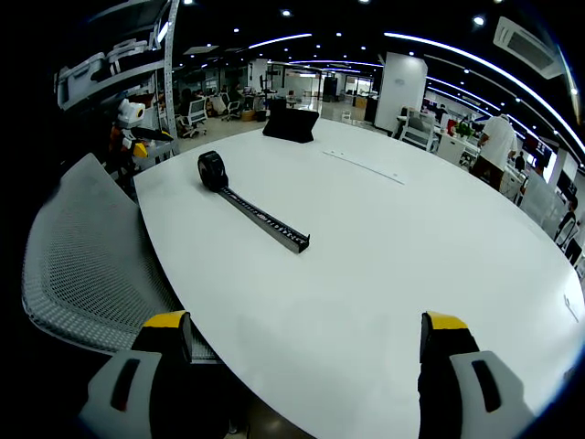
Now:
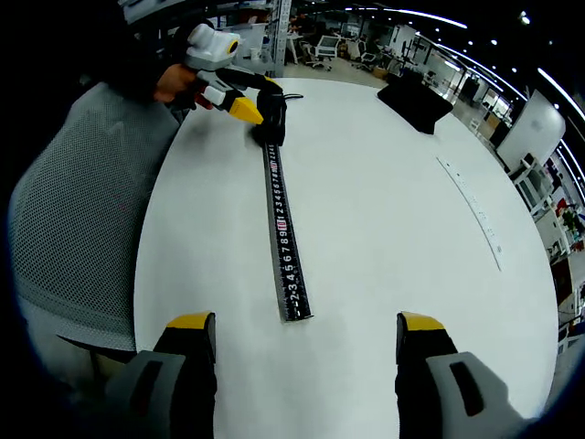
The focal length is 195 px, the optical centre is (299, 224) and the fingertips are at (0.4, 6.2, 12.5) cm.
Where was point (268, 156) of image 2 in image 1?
[226, 195]
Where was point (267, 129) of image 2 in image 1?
[216, 179]
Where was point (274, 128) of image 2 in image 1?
[220, 176]
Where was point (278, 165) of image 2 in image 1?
[237, 197]
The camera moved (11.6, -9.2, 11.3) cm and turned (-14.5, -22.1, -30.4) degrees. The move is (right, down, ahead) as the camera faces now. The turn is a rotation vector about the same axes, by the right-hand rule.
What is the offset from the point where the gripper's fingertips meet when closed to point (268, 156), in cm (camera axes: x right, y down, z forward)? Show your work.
Match in image 1: (226, 195)
Lens distortion: small
Corrected for the turn = (226, 195) rotated by (14.5, 22.1, 30.4) degrees = (337, 131)
Shift in x = 337 - 268 = 69 px
Pixels from centre = 337 - 299 = 38 px
Depth = (focal length * move right - pixels from centre * move ahead) / shift = (195 * 11.6 - 38 * 11.3) / 69 = (2262 - 429.4) / 69 = 1832.6 / 69 = 26.6 cm
Right of the camera: about -4.6 cm
Down from the camera: about -9.8 cm
From the fingertips = (right, down, depth) - fingertips = (-4.6, -9.8, 26.6) - (0.4, 6.2, 12.5) = (-5.0, -16.0, 14.1) cm
Between the fingers? no
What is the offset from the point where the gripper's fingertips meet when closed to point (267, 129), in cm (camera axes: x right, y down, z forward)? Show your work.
Match in image 1: (216, 179)
Lens distortion: small
Corrected for the turn = (216, 179) rotated by (14.5, 22.1, 30.4) degrees = (337, 110)
Shift in x = 337 - 267 = 70 px
Pixels from centre = 337 - 299 = 38 px
Depth = (focal length * move right - pixels from centre * move ahead) / shift = (195 * 11.6 - 38 * 11.3) / 70 = (2262 - 429.4) / 70 = 1832.6 / 70 = 26.2 cm
Right of the camera: about -4.8 cm
Down from the camera: about -14.2 cm
From the fingertips = (right, down, depth) - fingertips = (-4.8, -14.2, 26.2) - (0.4, 6.2, 12.5) = (-5.2, -20.4, 13.7) cm
Between the fingers? no
